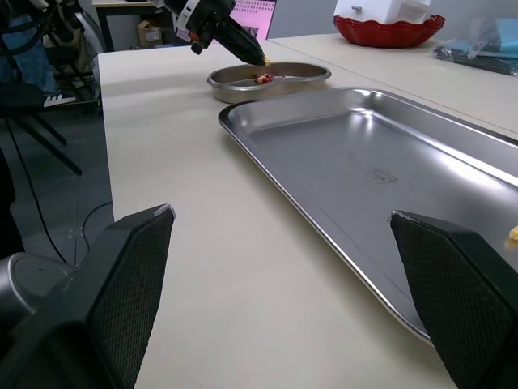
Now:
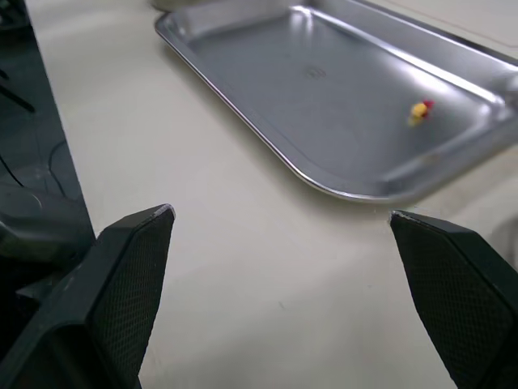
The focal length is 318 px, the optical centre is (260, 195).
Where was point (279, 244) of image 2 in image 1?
out of view
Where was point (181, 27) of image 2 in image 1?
[244, 120]
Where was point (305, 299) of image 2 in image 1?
out of view
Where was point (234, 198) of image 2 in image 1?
[305, 329]
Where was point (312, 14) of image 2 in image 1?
[373, 116]
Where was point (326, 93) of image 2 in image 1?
[400, 201]
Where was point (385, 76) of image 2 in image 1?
[463, 186]
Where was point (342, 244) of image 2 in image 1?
out of view
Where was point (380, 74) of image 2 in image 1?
[456, 183]
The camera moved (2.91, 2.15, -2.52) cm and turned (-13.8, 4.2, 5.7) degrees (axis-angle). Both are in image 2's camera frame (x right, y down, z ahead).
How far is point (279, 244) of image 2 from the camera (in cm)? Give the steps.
In image 1: out of view, so can't triangulate
Estimated depth ≈ 16.2 cm
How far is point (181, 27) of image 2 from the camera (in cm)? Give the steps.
In image 1: (244, 120)
Lens distortion: small
Without the rotation = (244, 120) rotated by (13.8, -4.2, -5.7) degrees = (206, 35)
Disparity in x = 206 - 181 = 25 px
Pixels from centre = 206 - 260 = -54 px
Depth = (focal length * move right - pixels from centre * move ahead) / disparity = (318 * 2.91 - (-54) * (-2.52)) / 25 = (925.38 - 136.08) / 25 = 789.3 / 25 = 31.6 cm
